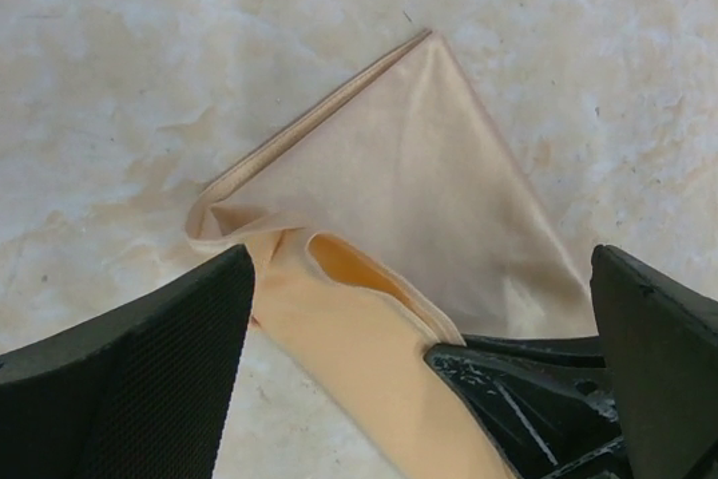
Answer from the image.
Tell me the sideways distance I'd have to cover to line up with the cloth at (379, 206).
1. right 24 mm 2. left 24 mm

2.

